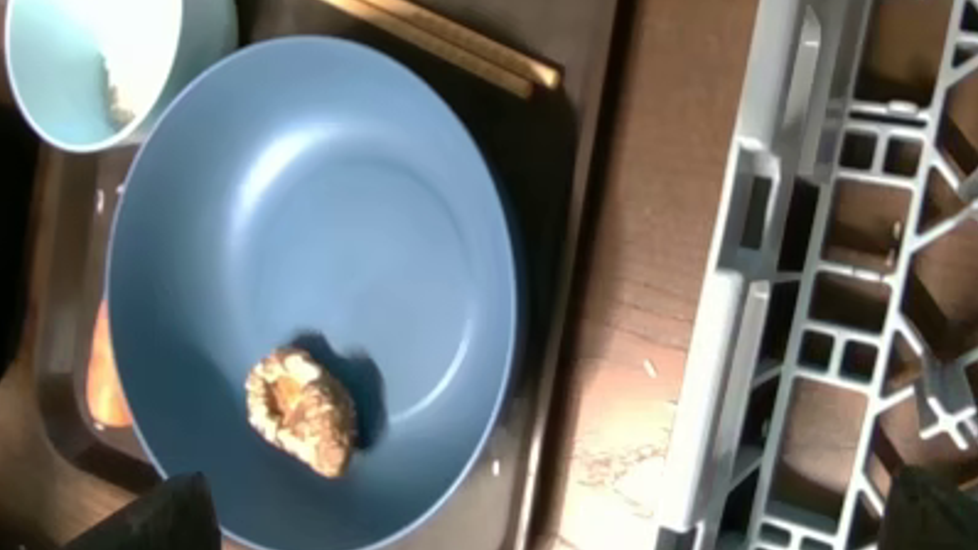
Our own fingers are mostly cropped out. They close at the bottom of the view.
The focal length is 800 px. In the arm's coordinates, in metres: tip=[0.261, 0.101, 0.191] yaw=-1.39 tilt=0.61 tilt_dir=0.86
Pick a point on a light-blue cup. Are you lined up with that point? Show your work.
Light-blue cup: pixel (119, 1)
Spot straight below the gripper: (752, 395)
Gap right in the image ≈ -0.330 m
Gap up in the image ≈ 0.170 m
Image right, in the arm's axes = (cos(yaw), sin(yaw)) = (cos(-1.39), sin(-1.39)) = (0.180, -0.984)
Image up, in the arm's axes = (-sin(yaw), cos(yaw)) = (0.984, 0.180)
Move = gap right · image right + gap up · image up = -0.330 · (0.180, -0.984) + 0.170 · (0.984, 0.180) = (0.108, 0.355) m
Goal = tip + move = (0.261, 0.101) + (0.108, 0.355) = (0.369, 0.456) m
Length of the move = √(0.108² + 0.355²) = 0.371 m
Lined up (within 0.02 m)? 0.371 ≥ 0.02, so no
